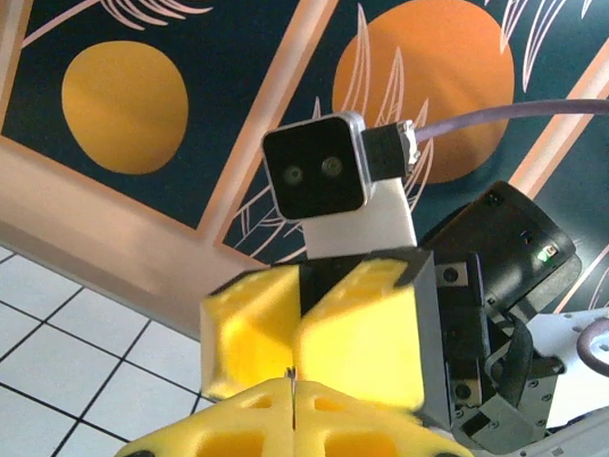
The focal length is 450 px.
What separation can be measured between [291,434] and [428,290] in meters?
0.086

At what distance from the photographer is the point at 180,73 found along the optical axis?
586mm

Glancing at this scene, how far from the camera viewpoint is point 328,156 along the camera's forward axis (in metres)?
0.193

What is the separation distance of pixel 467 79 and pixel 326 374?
55.2cm

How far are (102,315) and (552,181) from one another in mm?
618

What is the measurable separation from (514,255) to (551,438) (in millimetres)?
230

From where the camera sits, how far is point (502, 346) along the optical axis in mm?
265

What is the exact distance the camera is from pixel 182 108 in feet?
1.969

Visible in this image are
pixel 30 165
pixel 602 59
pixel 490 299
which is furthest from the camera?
pixel 30 165

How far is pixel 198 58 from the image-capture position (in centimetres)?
57.9

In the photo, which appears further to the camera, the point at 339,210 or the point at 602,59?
the point at 602,59

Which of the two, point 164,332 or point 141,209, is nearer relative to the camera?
point 164,332

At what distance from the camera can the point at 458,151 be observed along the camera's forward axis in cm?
60.6

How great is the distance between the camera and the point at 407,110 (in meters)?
0.591

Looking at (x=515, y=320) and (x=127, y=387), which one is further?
(x=127, y=387)

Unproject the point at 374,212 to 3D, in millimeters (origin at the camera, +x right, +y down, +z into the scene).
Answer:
(30, -7, 197)

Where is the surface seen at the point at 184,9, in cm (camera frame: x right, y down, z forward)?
(-15.1, -27.4, 56.1)

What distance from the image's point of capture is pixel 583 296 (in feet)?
2.189

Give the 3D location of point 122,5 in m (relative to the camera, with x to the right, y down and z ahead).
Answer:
(-0.231, -0.283, 0.561)

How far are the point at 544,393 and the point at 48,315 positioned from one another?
50.9 cm

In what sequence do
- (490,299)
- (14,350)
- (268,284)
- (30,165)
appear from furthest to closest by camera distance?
(30,165)
(14,350)
(490,299)
(268,284)

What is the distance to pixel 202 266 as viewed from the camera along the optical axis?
670mm

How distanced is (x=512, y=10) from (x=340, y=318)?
0.569 metres
